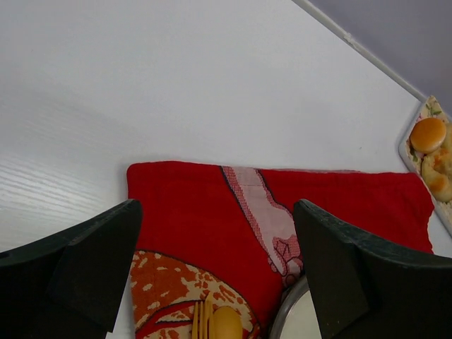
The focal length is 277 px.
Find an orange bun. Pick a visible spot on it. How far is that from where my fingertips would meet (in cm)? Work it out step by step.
Where the fingertips would meet: pixel (217, 203), depth ≈ 14.9 cm
Orange bun: pixel (429, 135), depth ≈ 52.8 cm
Forward = object depth - fingertip depth = 52.8 - 14.9 = 37.9 cm
Right of the fingertips ≈ 39.4 cm
Down from the fingertips ≈ -9.0 cm
Distance = √(forward² + right² + down²) = √(37.9² + 39.4² + (-9.0)²) = 55.4 cm
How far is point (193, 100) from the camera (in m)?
0.328
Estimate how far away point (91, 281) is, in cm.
9.6
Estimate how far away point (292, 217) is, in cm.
36.3
